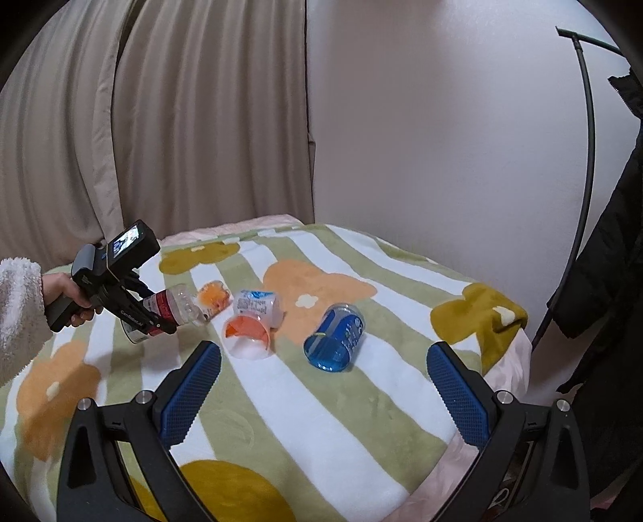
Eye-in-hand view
**Distance, the blue cup located at [336, 337] to the surface at [217, 448]?
a) 34.1 centimeters b) 6.7 centimeters c) 19.8 centimeters d) 11.5 centimeters**
c

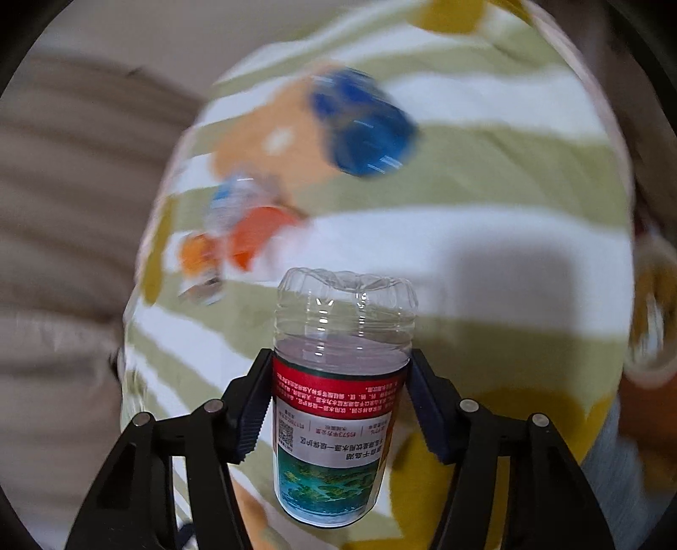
**Distance, the surface at [354, 116] to the cup located at [336, 406]?
a) 16.0 centimeters b) 62.2 centimeters c) 31.5 centimeters**
a

